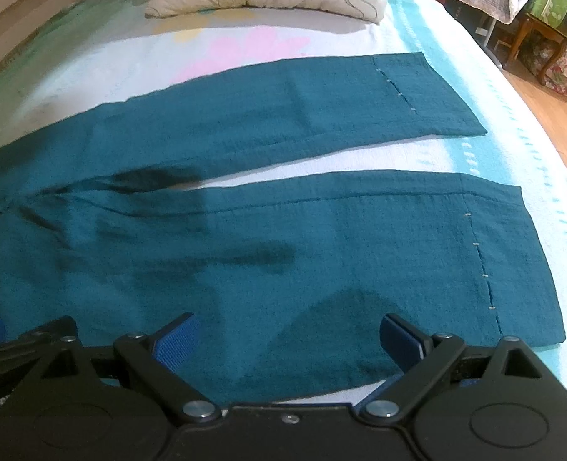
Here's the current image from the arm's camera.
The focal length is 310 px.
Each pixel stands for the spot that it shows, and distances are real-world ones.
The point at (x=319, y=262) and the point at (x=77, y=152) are 321 millimeters apart.
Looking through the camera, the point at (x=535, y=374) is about 58 millimeters away.
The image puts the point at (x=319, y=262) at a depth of 237 millimeters.
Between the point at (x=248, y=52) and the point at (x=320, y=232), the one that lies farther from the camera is the point at (x=248, y=52).
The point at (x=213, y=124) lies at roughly 328 millimeters from the camera.
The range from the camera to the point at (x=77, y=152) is 318 millimeters.
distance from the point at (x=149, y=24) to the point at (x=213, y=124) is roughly 492 millimeters
